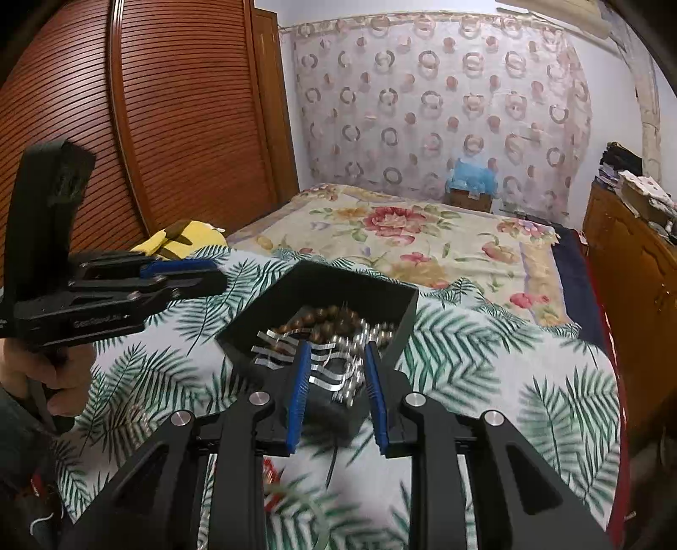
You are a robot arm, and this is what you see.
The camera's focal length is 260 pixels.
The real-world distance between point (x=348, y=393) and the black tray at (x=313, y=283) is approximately 4.8 inches.
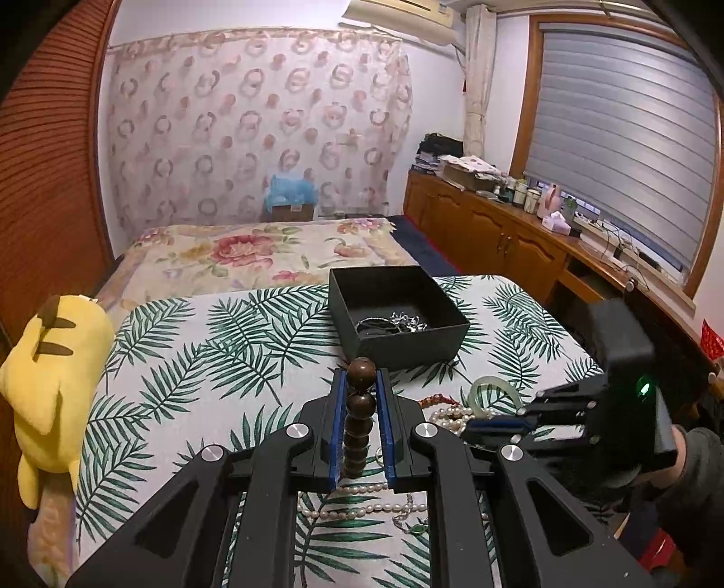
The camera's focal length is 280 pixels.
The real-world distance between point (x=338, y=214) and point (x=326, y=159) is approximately 18.1 inches.
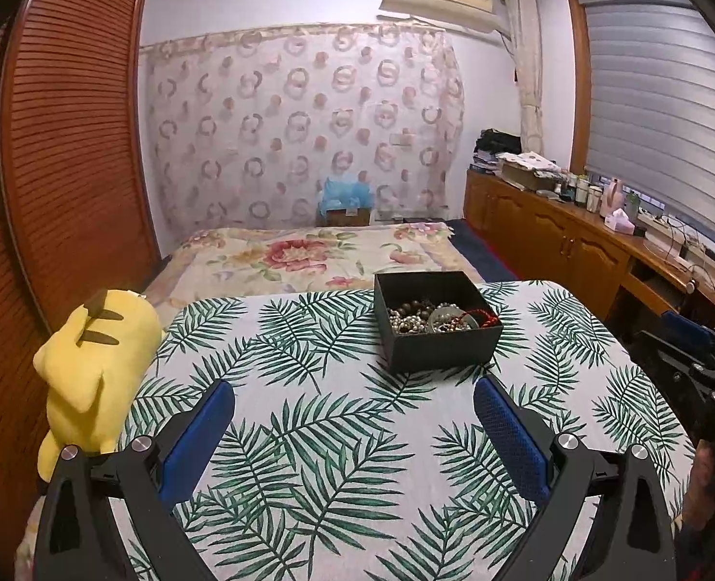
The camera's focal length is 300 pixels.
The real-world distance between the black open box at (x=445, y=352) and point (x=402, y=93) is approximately 82.6 inches.
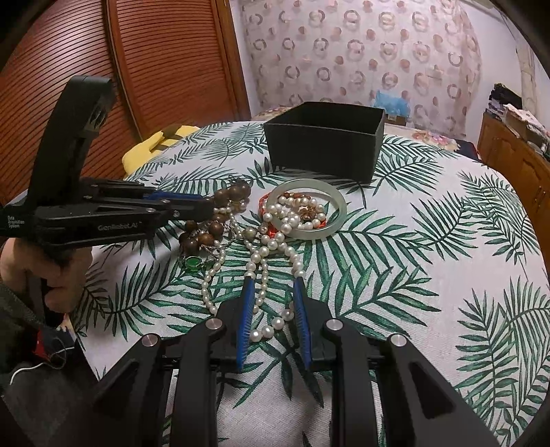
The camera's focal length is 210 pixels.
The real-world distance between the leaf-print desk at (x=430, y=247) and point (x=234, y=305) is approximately 6.2 inches.
